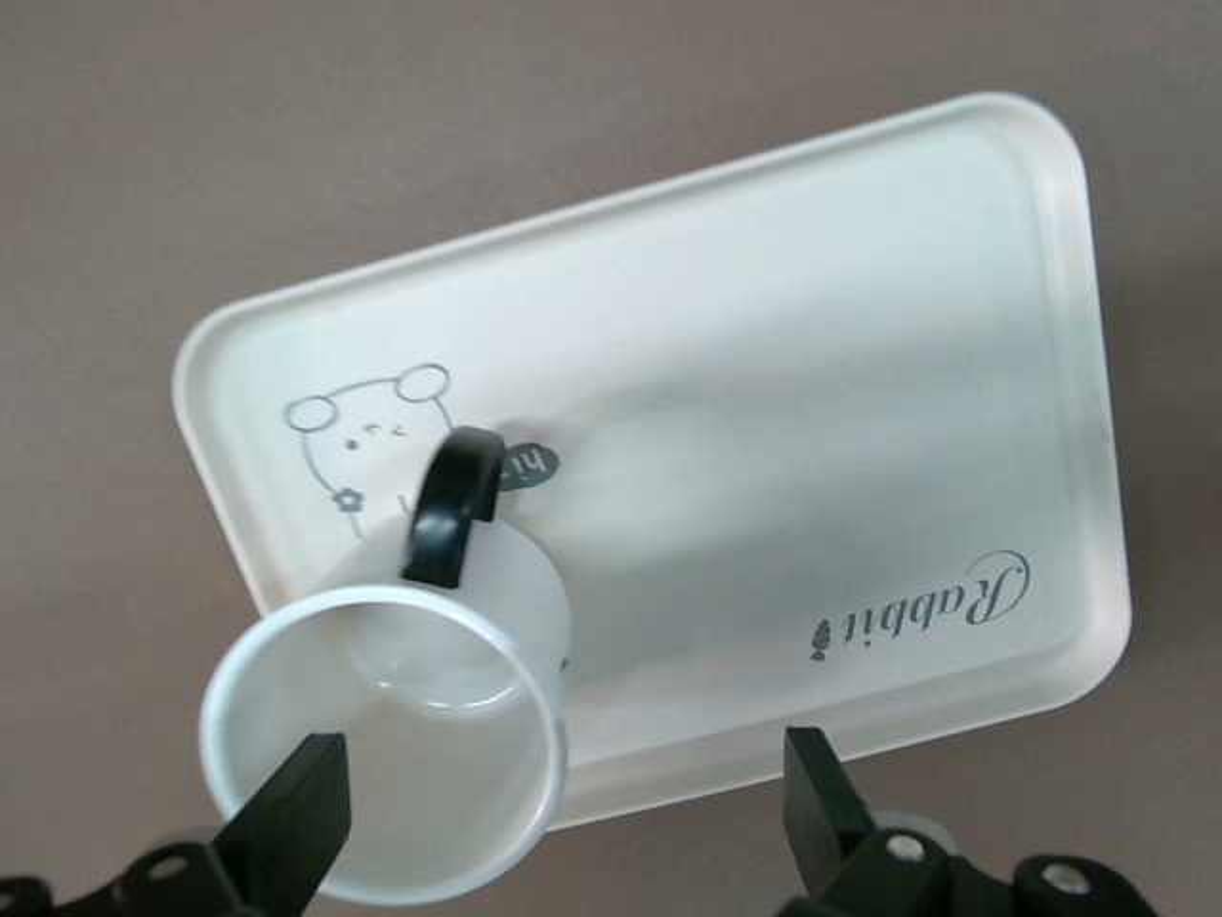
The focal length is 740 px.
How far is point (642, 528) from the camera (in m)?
0.27
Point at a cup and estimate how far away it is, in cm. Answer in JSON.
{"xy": [430, 663], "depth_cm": 27.6}
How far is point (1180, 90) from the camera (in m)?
0.24
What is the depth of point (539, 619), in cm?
21.5
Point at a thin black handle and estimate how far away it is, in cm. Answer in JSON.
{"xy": [461, 486], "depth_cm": 19.6}
